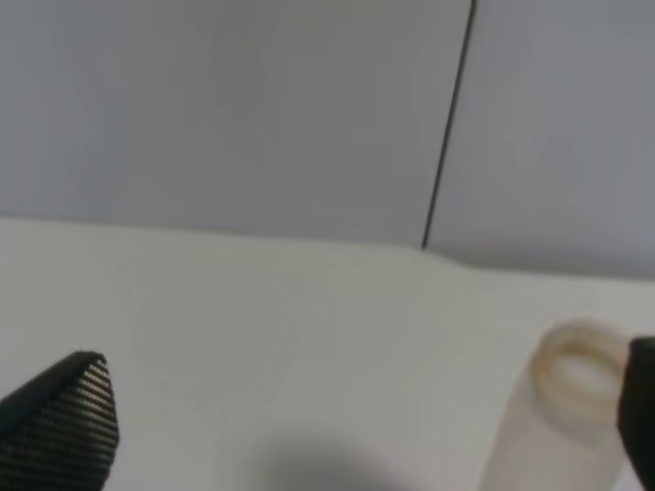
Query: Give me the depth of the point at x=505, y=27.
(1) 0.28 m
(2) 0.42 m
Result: 2
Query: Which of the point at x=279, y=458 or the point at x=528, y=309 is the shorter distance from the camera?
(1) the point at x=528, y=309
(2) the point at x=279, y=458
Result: 2
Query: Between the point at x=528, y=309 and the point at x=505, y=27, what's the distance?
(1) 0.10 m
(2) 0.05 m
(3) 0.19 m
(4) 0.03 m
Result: 3
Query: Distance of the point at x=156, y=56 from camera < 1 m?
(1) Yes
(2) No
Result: 1
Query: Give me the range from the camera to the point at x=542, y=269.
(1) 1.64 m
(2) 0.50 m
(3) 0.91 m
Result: 2
